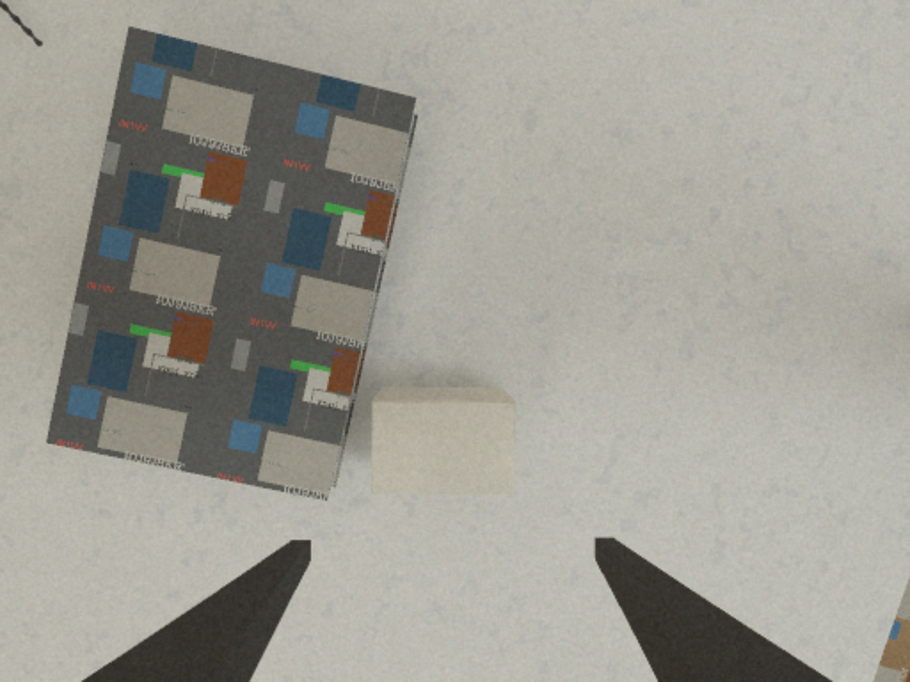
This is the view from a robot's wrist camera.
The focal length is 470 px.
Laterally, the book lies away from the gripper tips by 10.4 cm to the left.
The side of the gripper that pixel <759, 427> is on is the right.
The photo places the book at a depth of 22.1 cm.
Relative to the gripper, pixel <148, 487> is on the left.
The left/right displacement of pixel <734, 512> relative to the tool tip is 15.4 cm to the right.
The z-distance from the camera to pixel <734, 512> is 25.6 cm.
